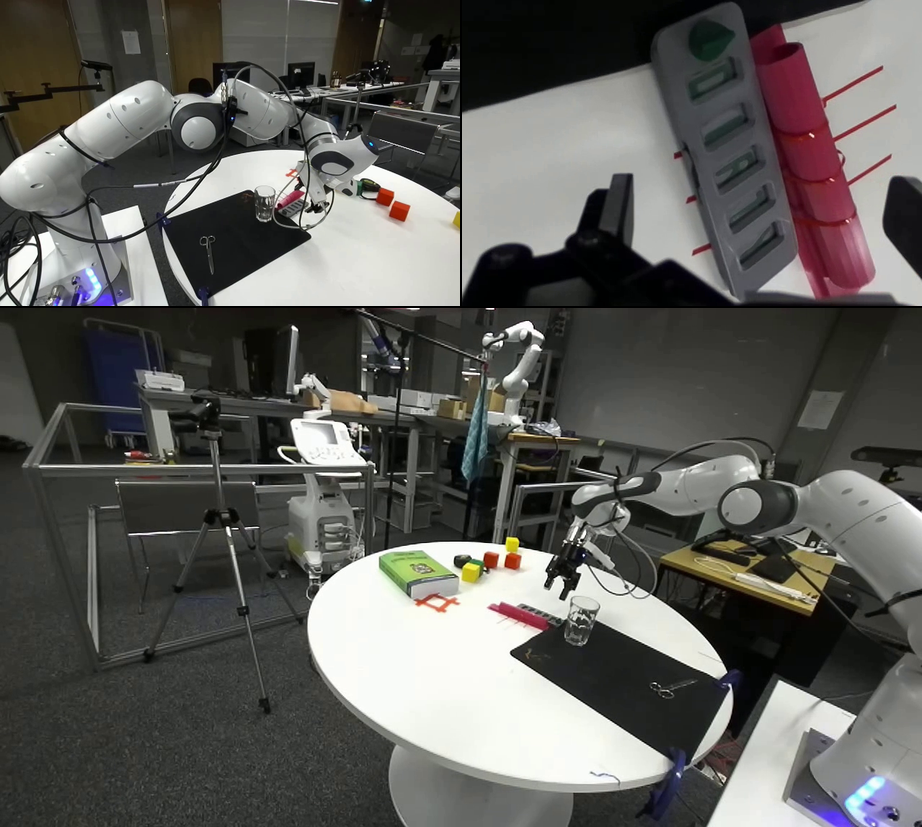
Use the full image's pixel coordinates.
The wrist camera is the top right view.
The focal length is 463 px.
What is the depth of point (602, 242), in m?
0.112
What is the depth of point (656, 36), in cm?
20.0
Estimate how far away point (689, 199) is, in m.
0.231
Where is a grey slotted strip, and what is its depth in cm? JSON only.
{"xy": [738, 147], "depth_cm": 22.8}
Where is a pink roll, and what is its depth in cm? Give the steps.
Pixel: (812, 162)
Edges: (782, 168), (840, 152)
Span in the image = sqrt((840 - 782)^2 + (168 - 152)^2) = 60 px
Real span ≈ 3.1 cm
Depth = focal length * real span / span in the image = 463 * 3.1 / 60 = 23.9 cm
